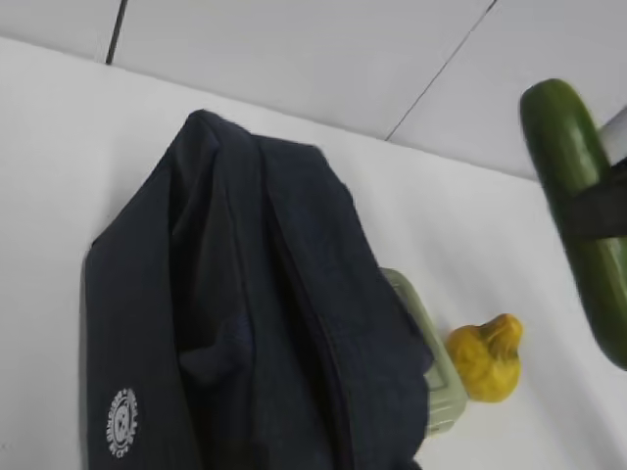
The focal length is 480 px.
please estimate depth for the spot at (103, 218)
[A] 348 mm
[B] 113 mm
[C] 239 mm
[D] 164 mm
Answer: A
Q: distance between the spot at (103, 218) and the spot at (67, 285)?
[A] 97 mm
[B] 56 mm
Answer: B
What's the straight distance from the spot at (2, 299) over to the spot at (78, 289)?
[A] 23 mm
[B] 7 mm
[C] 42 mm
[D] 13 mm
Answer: C
